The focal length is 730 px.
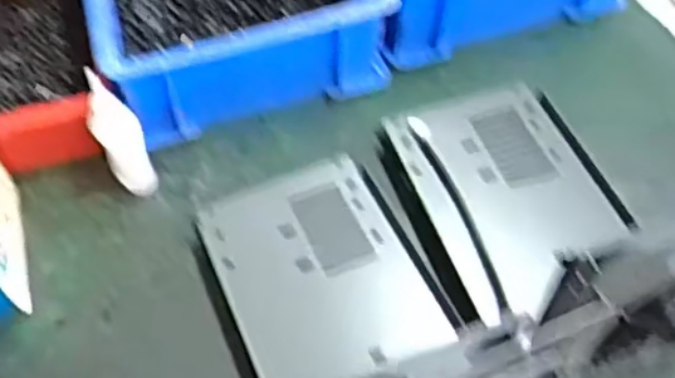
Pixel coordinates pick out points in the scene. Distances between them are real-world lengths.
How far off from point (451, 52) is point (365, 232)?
18.0 centimetres

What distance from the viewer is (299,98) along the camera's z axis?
1.761 feet

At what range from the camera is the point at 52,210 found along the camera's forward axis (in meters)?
0.490

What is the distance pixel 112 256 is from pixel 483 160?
0.249m

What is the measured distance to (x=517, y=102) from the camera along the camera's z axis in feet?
1.721

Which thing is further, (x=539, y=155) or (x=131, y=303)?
(x=539, y=155)

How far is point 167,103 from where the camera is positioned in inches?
19.20

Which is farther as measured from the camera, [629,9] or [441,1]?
[629,9]

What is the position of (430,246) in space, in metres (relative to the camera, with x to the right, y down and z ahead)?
(0.056, 0.034, 0.458)

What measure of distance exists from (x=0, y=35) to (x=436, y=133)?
34.1 cm

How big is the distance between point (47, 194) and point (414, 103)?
267 mm

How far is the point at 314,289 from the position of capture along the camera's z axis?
0.441 metres

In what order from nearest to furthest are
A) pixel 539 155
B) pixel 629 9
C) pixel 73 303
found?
1. pixel 73 303
2. pixel 539 155
3. pixel 629 9

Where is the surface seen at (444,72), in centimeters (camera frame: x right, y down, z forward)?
(7.9, -8.8, 55.2)

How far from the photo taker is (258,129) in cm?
52.1

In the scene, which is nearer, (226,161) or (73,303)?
(73,303)

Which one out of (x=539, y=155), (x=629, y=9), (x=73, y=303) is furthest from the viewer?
(x=629, y=9)

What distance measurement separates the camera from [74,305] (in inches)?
17.42

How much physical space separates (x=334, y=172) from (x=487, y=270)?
114 mm

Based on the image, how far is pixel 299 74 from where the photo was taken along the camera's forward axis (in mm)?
512

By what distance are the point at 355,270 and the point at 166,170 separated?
0.152m

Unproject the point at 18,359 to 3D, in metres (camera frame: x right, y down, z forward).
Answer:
(-0.187, 0.100, 0.421)

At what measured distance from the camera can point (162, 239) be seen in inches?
18.45
